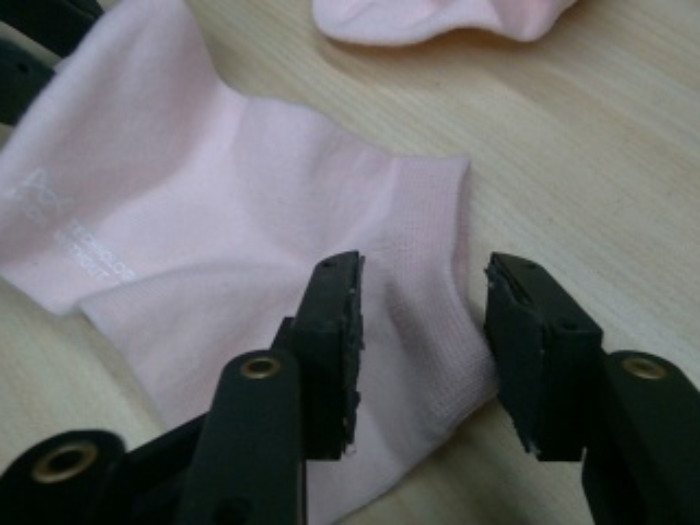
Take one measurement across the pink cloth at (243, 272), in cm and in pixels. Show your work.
Real size ~ 7.6 cm
Edge pixels: (153, 396), (346, 134)
Size in pixels = sqrt((346 - 153)**2 + (396 - 134)**2) = 325 px
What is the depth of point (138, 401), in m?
0.11
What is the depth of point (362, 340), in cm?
9.3
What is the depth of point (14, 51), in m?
0.12
